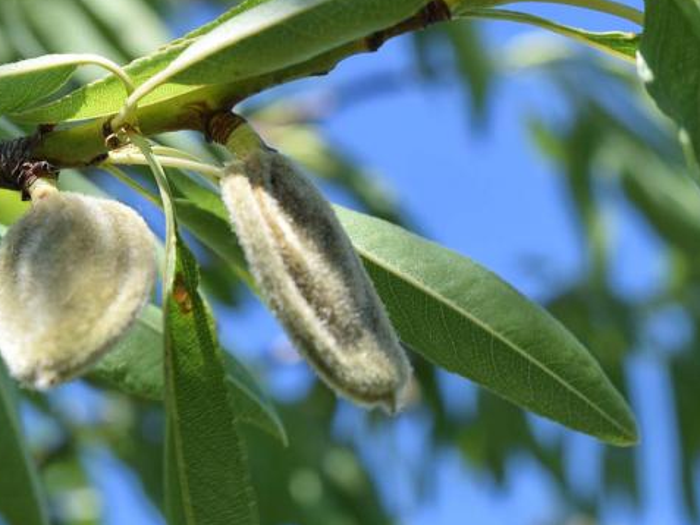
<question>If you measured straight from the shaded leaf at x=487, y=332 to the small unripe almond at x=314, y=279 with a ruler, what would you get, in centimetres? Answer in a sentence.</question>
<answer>In the real scene, the shaded leaf at x=487, y=332 and the small unripe almond at x=314, y=279 are separated by 4 centimetres, point to point.</answer>
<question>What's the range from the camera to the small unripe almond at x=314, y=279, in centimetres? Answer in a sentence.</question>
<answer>The distance from the camera to the small unripe almond at x=314, y=279 is 26 centimetres.</answer>
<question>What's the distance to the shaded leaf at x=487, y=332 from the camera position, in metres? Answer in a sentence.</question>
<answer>The distance between the lens and the shaded leaf at x=487, y=332 is 0.29 metres.</answer>
